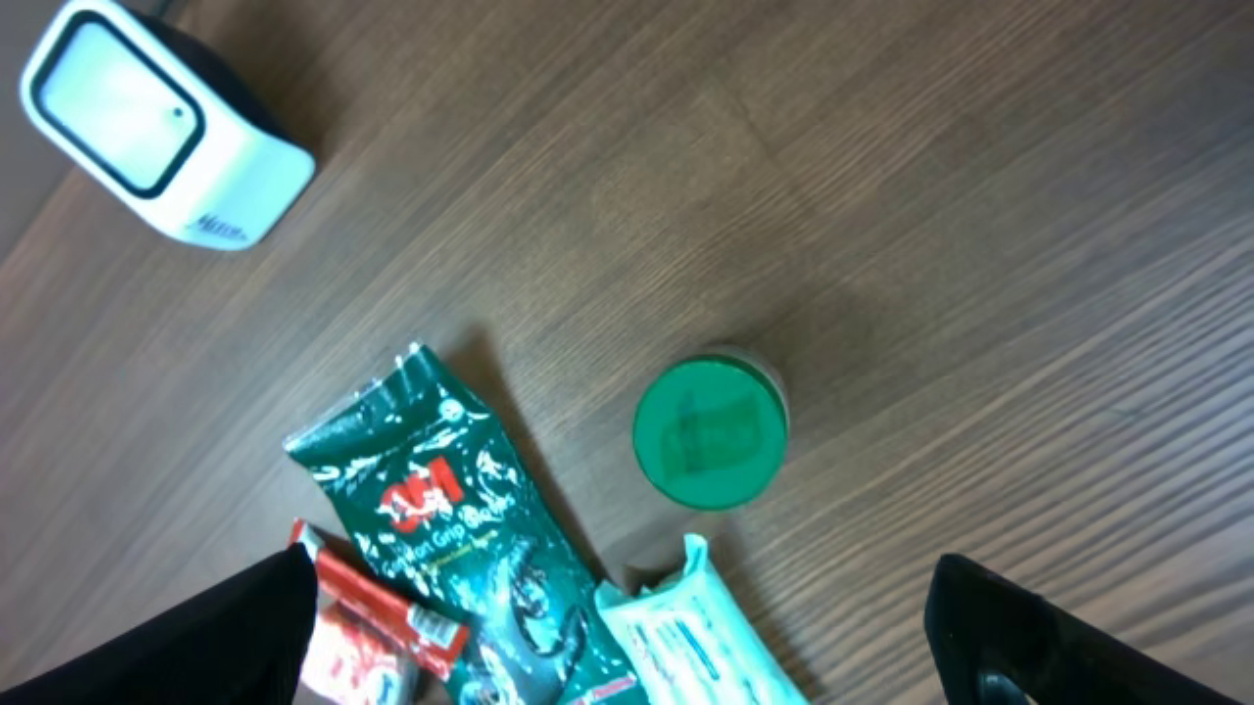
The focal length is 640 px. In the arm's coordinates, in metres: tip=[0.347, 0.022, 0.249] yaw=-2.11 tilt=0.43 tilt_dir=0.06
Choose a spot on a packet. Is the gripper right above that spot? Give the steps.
Packet: at (686, 635)
Going straight down, the gripper lands at: (729, 402)
Gap right in the image ≈ -0.024 m
Gap up in the image ≈ -0.133 m
Image right, in the arm's axes = (cos(yaw), sin(yaw)) = (cos(-2.11), sin(-2.11)) = (-0.513, -0.858)
Image up, in the arm's axes = (-sin(yaw), cos(yaw)) = (0.858, -0.513)
Move = gap right × image right + gap up × image up = -0.024 × (-0.513, -0.858) + (-0.133) × (0.858, -0.513) = (-0.102, 0.089) m
New position = tip + move = (0.347, 0.022) + (-0.102, 0.089) = (0.245, 0.111) m
Length of the move = √((-0.102)² + 0.089²) = 0.135 m
Lined up (within 0.02 m)? 0.135 ≥ 0.02, so no
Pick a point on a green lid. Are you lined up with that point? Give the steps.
Green lid: at (712, 414)
Going straight down, the gripper lands at: (729, 402)
Gap right in the image ≈ -0.007 m
Gap up in the image ≈ -0.005 m
Image right, in the arm's axes = (cos(yaw), sin(yaw)) = (cos(-2.11), sin(-2.11)) = (-0.513, -0.858)
Image up, in the arm's axes = (-sin(yaw), cos(yaw)) = (0.858, -0.513)
Move = gap right × image right + gap up × image up = -0.007 × (-0.513, -0.858) + (-0.005) × (0.858, -0.513) = (-0.001, 0.009) m
New position = tip + move = (0.347, 0.022) + (-0.001, 0.009) = (0.346, 0.031) m
Length of the move = √((-0.001)² + 0.009²) = 0.009 m
Lined up (within 0.02 m)? 0.009 < 0.02, so yes
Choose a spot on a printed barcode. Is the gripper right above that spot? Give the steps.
Printed barcode: at (434, 625)
Going straight down, the gripper lands at: (729, 402)
Gap right in the image ≈ -0.181 m
Gap up in the image ≈ -0.156 m
Image right, in the arm's axes = (cos(yaw), sin(yaw)) = (cos(-2.11), sin(-2.11)) = (-0.513, -0.858)
Image up, in the arm's axes = (-sin(yaw), cos(yaw)) = (0.858, -0.513)
Move = gap right × image right + gap up × image up = -0.181 × (-0.513, -0.858) + (-0.156) × (0.858, -0.513) = (-0.041, 0.235) m
New position = tip + move = (0.347, 0.022) + (-0.041, 0.235) = (0.306, 0.257) m
Length of the move = √((-0.041)² + 0.235²) = 0.239 m
Lined up (within 0.02 m)? 0.239 ≥ 0.02, so no
